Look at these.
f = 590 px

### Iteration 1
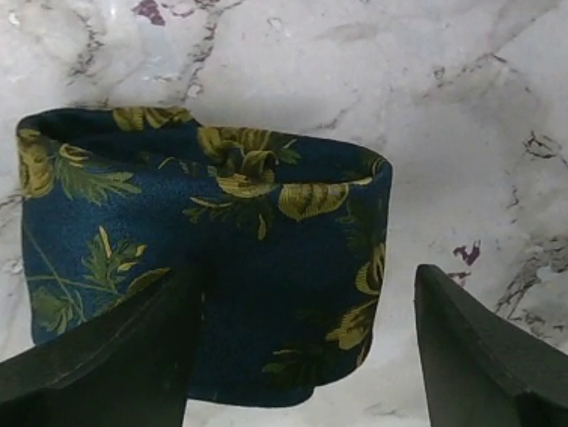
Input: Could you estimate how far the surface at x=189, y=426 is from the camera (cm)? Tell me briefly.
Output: Close to 23.3 centimeters.
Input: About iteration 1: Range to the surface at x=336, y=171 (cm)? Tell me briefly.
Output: It's 17.1 centimeters away.
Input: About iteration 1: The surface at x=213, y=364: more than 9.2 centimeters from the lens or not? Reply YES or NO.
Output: YES

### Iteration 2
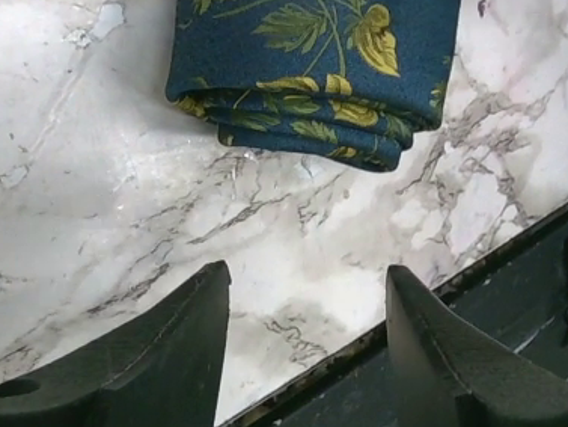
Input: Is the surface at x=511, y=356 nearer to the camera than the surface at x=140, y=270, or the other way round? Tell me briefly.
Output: The closer one is the surface at x=511, y=356.
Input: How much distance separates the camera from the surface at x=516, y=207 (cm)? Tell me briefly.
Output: It's 35.6 centimeters away.
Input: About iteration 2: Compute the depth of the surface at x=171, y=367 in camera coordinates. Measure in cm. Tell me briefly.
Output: Close to 9.7 centimeters.
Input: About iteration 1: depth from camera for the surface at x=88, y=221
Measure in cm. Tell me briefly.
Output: It's roughly 14.6 centimeters from the lens.
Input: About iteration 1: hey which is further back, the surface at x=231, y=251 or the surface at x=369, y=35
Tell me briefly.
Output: The surface at x=369, y=35.
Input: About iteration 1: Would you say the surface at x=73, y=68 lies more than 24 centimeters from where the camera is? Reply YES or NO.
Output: NO
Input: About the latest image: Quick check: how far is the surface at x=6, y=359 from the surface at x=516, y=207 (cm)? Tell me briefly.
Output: Looks like 29.0 centimeters.
